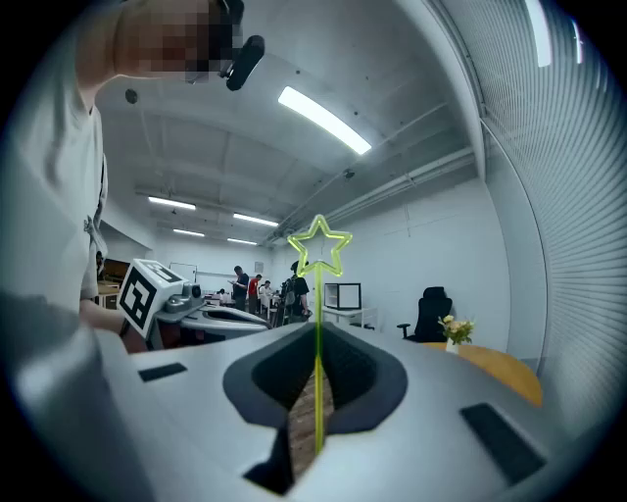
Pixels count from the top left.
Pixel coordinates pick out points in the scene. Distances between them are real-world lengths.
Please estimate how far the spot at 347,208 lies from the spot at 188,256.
674 cm
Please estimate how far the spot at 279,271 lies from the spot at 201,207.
383 cm
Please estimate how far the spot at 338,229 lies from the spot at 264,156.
257 cm
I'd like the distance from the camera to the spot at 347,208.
297 cm
